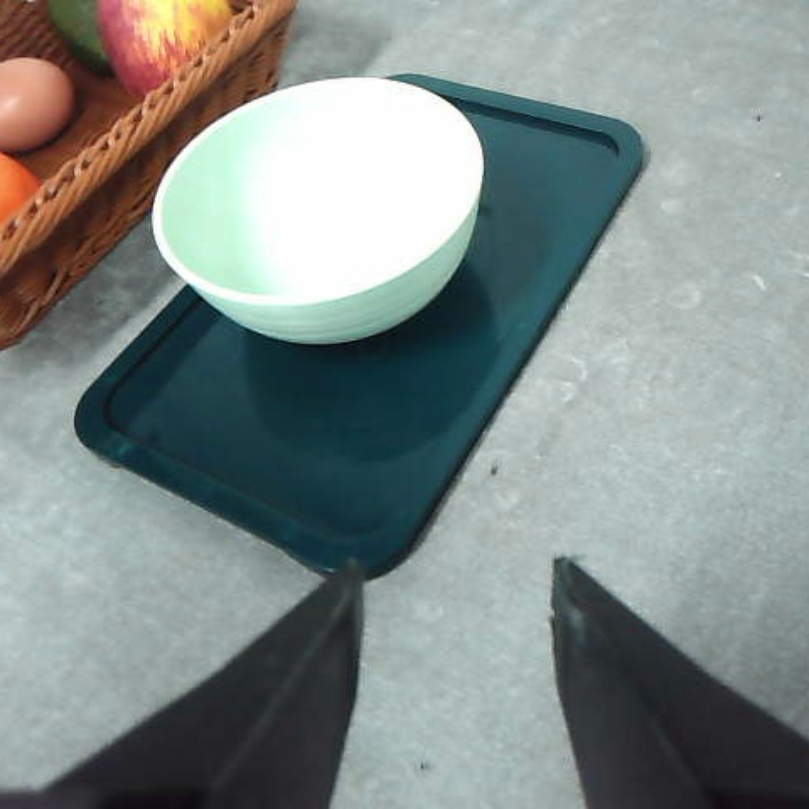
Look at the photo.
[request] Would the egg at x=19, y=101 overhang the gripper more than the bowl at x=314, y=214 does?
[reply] No
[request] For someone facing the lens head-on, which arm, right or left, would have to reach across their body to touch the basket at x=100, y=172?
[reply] Left
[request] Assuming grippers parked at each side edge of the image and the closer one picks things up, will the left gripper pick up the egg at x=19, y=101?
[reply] Yes
